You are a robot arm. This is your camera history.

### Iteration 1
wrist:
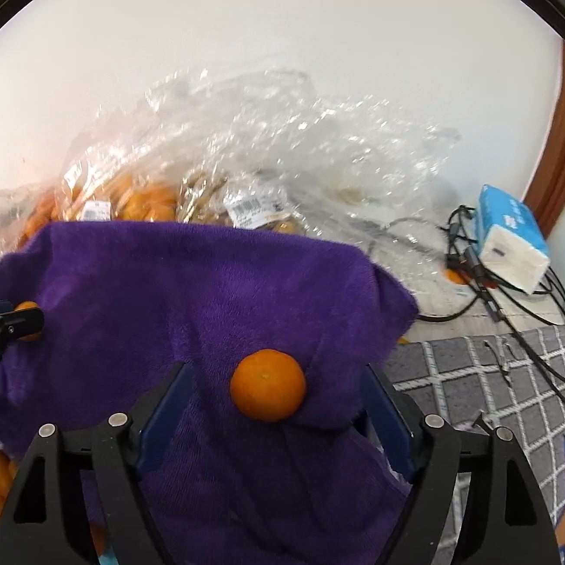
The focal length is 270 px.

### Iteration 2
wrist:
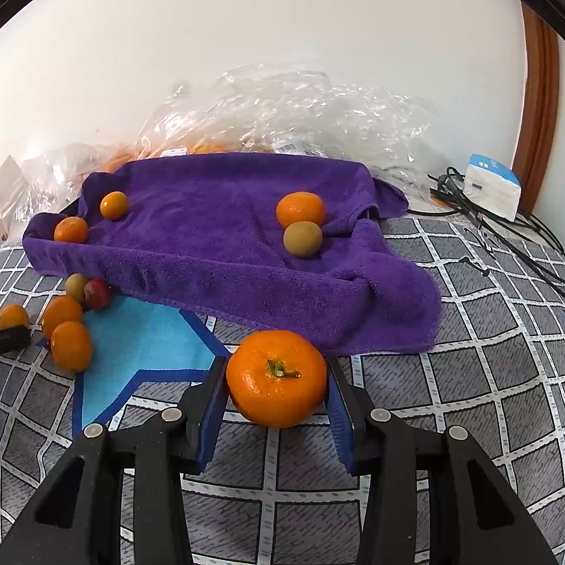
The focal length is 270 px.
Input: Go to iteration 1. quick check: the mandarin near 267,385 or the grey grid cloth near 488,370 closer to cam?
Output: the mandarin
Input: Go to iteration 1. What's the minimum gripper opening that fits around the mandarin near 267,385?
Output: 40 mm
